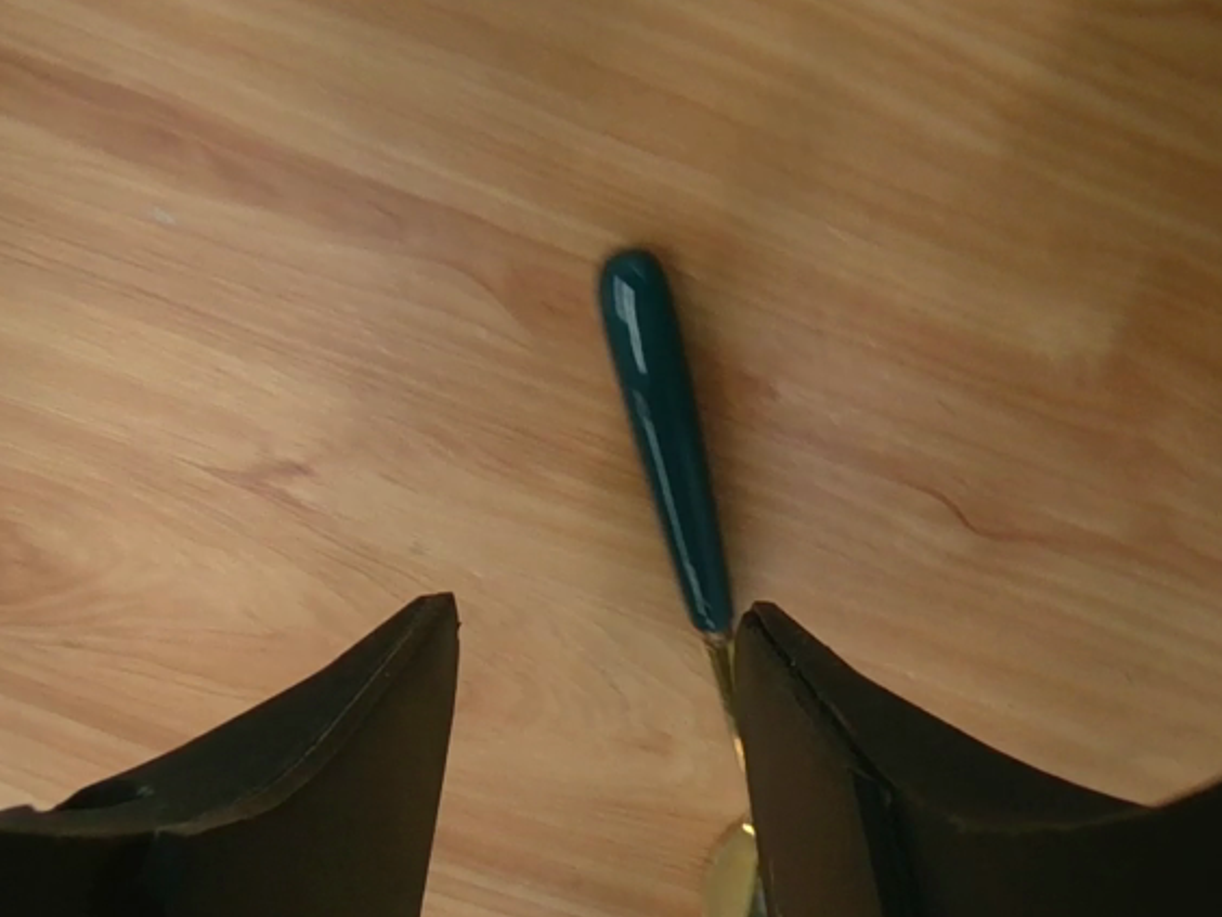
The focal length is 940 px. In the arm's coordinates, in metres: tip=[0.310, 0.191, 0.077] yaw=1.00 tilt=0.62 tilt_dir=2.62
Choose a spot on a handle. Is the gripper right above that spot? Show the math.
Handle: pixel (635, 289)
Where the gripper would land: (604, 504)
Gap right in the picture ≈ 0.006 m
Gap up in the picture ≈ 0.049 m
Picture right, in the arm's axes = (cos(yaw), sin(yaw)) = (cos(1.00), sin(1.00)) = (0.540, 0.841)
Picture up, in the arm's axes = (-sin(yaw), cos(yaw)) = (-0.841, 0.540)
Move = gap right × picture right + gap up × picture up = 0.006 × (0.540, 0.841) + 0.049 × (-0.841, 0.540) = (-0.038, 0.032) m
Target = tip + move = (0.310, 0.191) + (-0.038, 0.032) = (0.272, 0.223) m
Length of the move = √((-0.038)² + 0.032²) = 0.050 m
Lined up (within 0.02 m)? 0.050 ≥ 0.02, so no
